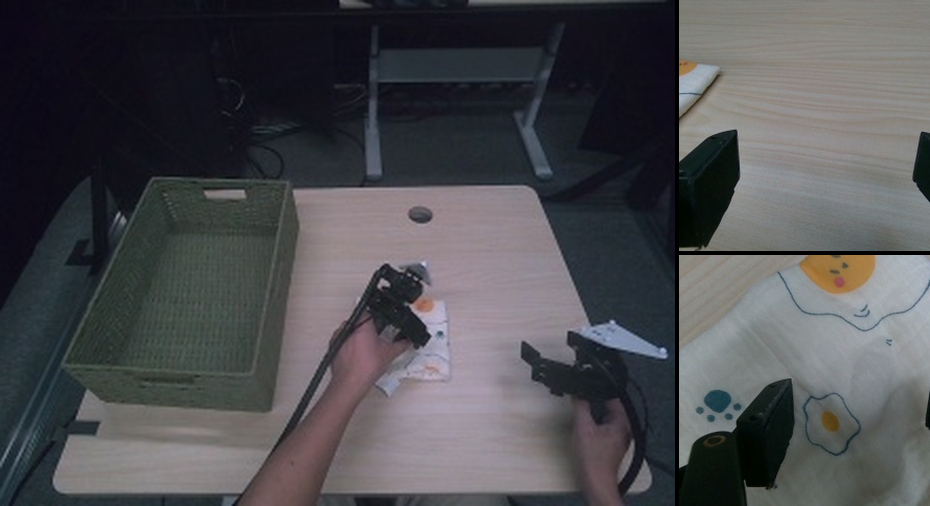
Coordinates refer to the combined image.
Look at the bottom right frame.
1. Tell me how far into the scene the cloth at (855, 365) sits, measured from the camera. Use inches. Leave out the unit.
4.1
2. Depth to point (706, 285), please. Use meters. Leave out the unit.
0.125
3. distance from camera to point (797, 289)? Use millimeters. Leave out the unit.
106
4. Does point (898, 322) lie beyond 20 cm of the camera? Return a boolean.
false
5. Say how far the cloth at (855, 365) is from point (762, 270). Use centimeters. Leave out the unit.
7.0
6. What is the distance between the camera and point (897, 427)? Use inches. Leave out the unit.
4.1
